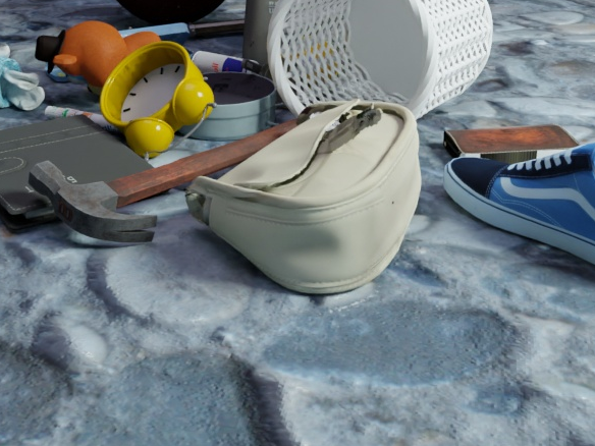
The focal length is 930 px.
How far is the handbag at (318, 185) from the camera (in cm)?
80.4
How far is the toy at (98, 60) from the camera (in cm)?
115.3
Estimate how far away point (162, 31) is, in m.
1.265
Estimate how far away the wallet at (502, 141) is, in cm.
96.0
